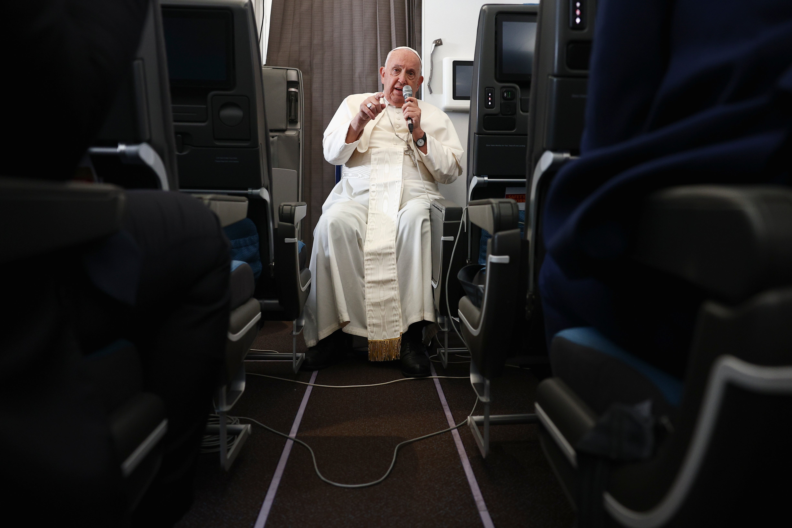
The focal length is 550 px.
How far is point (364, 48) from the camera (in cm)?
260.0
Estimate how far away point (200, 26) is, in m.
1.35
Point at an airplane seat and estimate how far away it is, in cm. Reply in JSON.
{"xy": [500, 113], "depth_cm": 165.3}
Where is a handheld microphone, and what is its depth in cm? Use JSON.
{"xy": [405, 95], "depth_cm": 189.3}
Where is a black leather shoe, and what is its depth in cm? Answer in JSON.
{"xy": [325, 352], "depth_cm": 174.2}
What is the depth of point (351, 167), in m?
2.08
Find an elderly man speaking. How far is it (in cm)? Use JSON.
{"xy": [379, 222], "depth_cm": 187.5}
